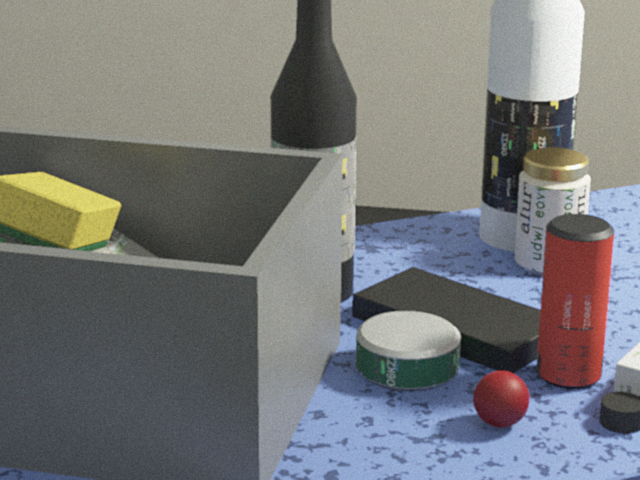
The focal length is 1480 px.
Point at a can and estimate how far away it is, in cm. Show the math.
Location: (408, 351)
Endpoints: (356, 351), (459, 351)
Size in the image = 459 - 356 = 103 px
Actual size: about 8.3 cm
Depth = focal length * actual size / size in the image = 1480 * 8.3 / 103 = 119.3 cm
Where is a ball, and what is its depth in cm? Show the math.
Location: (501, 399)
Endpoints: (481, 379), (520, 418)
Size in the image = sqrt((520 - 481)^2 + (418 - 379)^2) = 55 px
Actual size: about 4.1 cm
Depth = focal length * actual size / size in the image = 1480 * 4.1 / 55 = 110.3 cm
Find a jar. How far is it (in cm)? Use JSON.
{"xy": [547, 198], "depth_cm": 136.9}
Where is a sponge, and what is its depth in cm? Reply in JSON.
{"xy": [55, 213], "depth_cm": 107.3}
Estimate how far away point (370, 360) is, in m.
1.185
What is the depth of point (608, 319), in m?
1.313
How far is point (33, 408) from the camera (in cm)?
104.5
